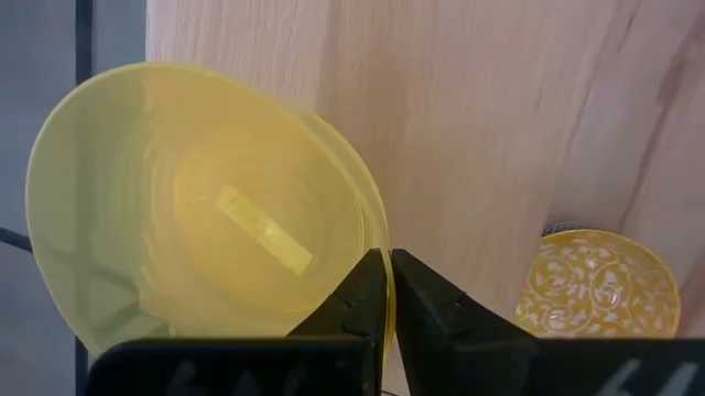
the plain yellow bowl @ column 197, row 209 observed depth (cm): 14.5
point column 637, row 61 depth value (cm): 24.9
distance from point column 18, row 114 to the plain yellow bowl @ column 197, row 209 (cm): 189.4
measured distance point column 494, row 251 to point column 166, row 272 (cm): 14.1
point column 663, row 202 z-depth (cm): 26.7
